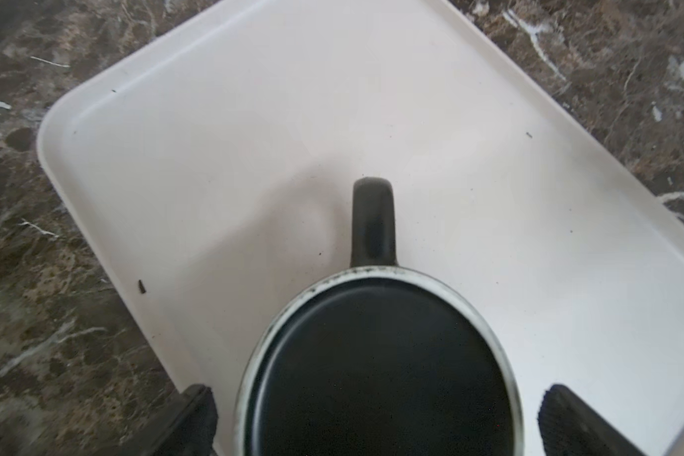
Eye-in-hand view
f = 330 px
How should the TCP move vertically in its camera image, up or down, to point straight at the tray located at x=370, y=73? up
Could you work out how far sideways the hand needs to shift to line up with the tray located at x=370, y=73? (Unit: m) 0.002 meters left
Along the direction of approach, how far does the tray located at x=370, y=73 lie ahead of the tips? (Unit: m) 0.191 meters
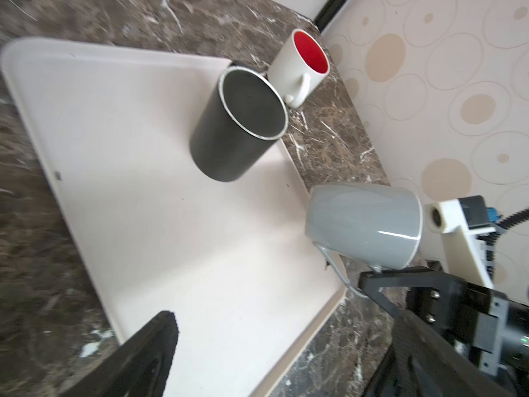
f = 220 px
How should the TCP move vertically in its camera image, up or down, to point straight at the black mug located at x=237, y=126? up
Could you work out how far sideways the hand needs to shift to line up with the grey mug located at x=365, y=223? (Unit: m) 0.077 meters right
Along the direction of approach, how far does the beige tray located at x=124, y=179 lie ahead of the tips? (Unit: m) 0.143 meters
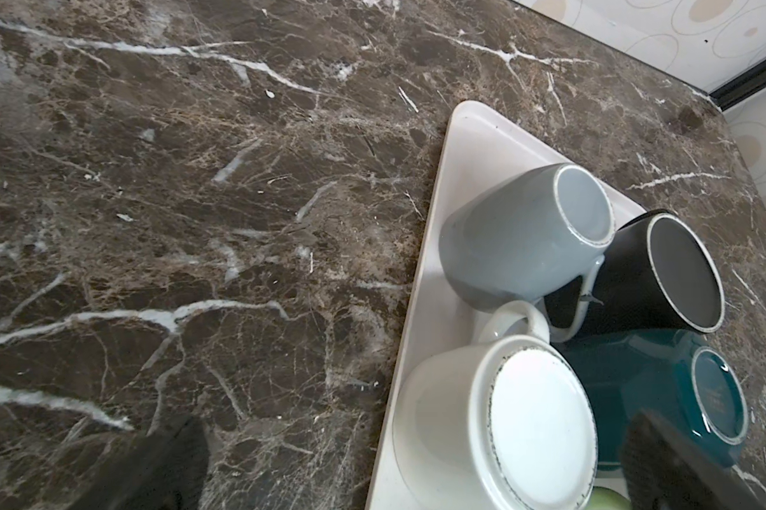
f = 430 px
Could you work out how far sideways the hand needs to shift to line up with the teal mug located at x=718, y=400? (Unit: m) 0.170 meters right
Along the direction of approach, how far does the teal mug located at x=718, y=400 lie ahead of the tips? (Unit: m) 0.099 meters
